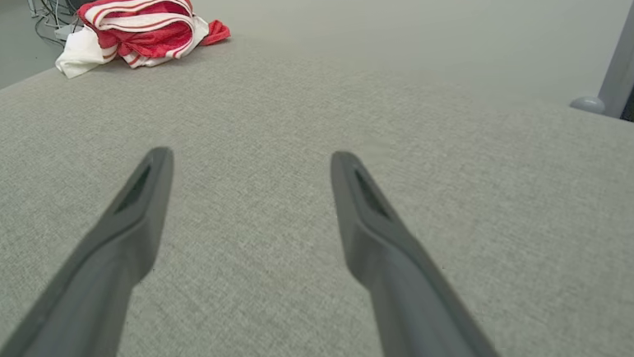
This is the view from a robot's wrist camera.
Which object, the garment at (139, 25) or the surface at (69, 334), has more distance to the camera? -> The garment at (139, 25).
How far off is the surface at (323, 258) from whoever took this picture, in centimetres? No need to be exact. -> About 21 cm.
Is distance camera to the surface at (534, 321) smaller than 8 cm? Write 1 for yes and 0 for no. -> 0
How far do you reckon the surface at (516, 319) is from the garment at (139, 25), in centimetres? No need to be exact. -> About 42 cm.
